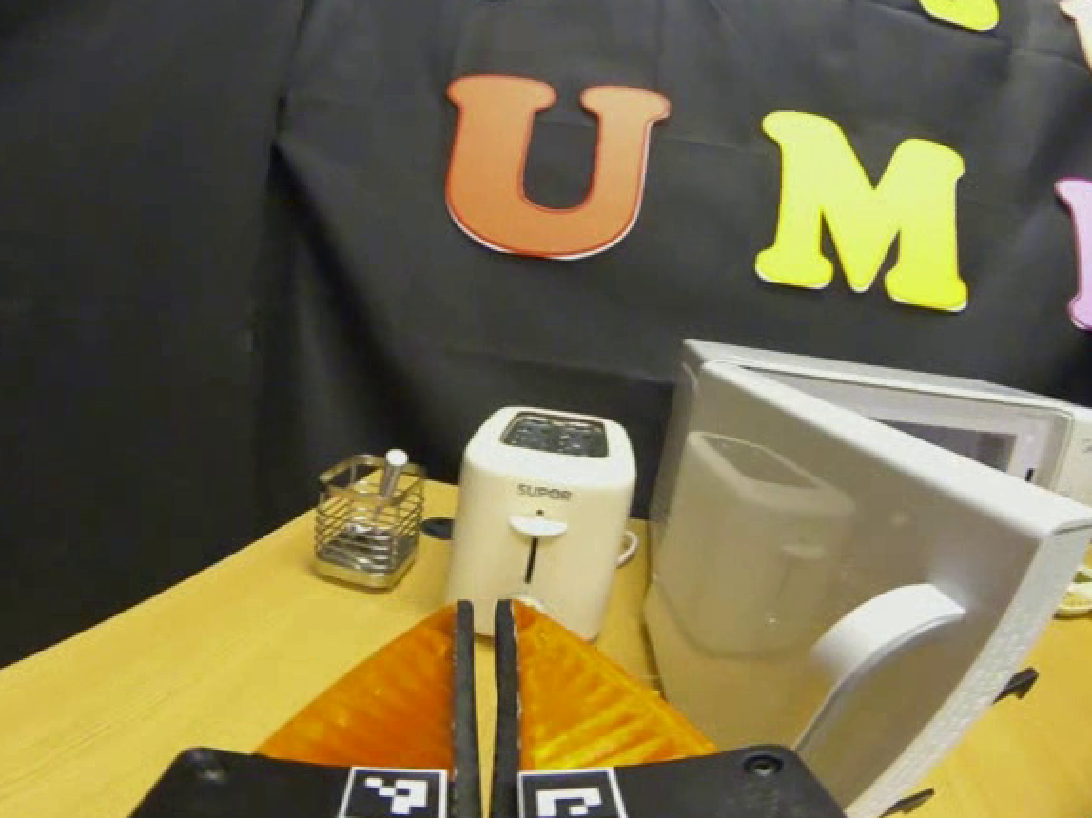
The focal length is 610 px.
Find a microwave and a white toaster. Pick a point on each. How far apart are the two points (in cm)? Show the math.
Microwave: at (916, 400), depth ≈ 37.9 cm
White toaster: at (545, 489), depth ≈ 37.7 cm
Difference across the image ≈ 28.8 cm
Depth difference = 37.9 - 37.7 = 0.2 cm
Straight-line distance = √(difference across the image² + depth difference²) = √(28.8² + 0.2²) = 28.8 cm
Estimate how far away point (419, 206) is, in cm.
82.1
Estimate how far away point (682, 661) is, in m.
0.310
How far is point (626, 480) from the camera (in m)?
0.389
